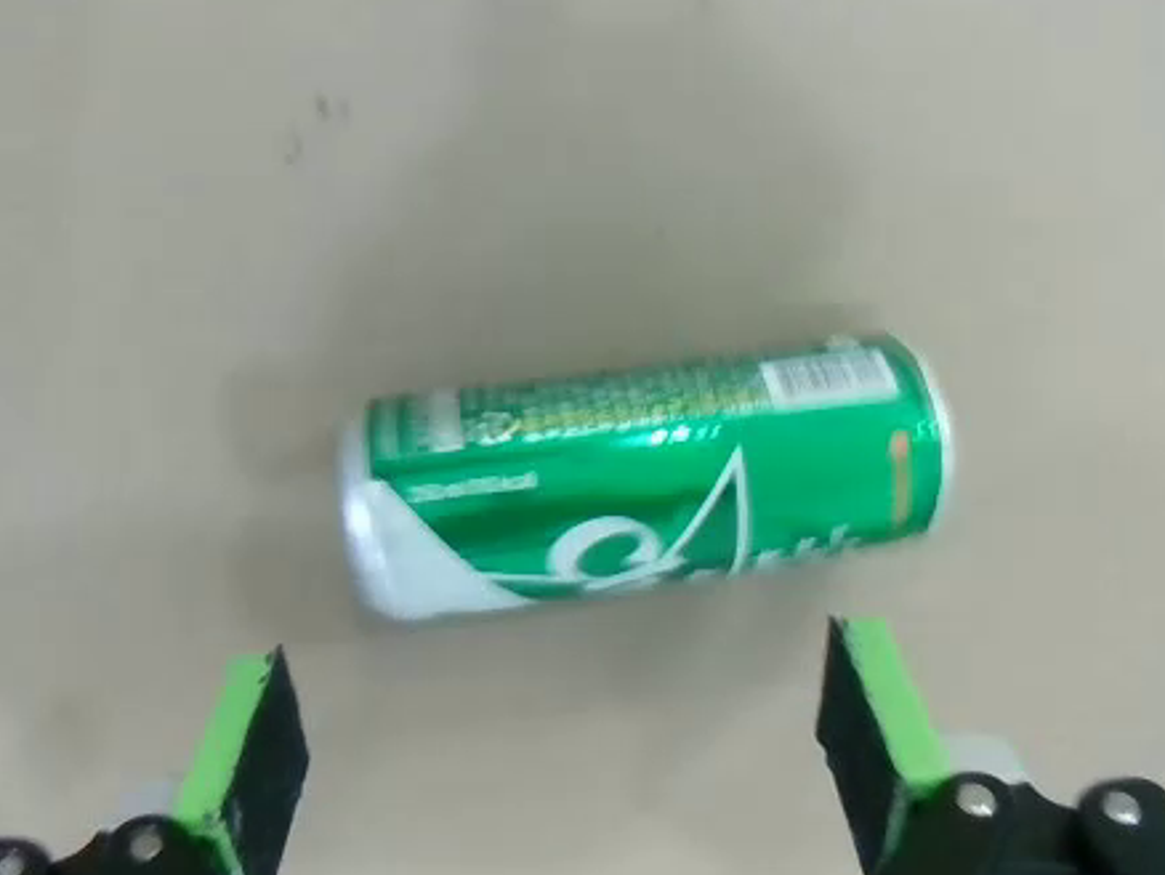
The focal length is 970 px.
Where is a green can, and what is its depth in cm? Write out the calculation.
Location: (647, 472)
Endpoints: (341, 517), (948, 439)
Size in the image = sqrt((948 - 341)^2 + (517 - 439)^2) = 612 px
True size ≈ 13.4 cm
Depth = focal length * true size / size in the image = 970 * 13.4 / 612 = 21.2 cm
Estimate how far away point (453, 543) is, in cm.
19.9
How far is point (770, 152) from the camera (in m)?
0.231
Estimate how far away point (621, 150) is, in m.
0.229
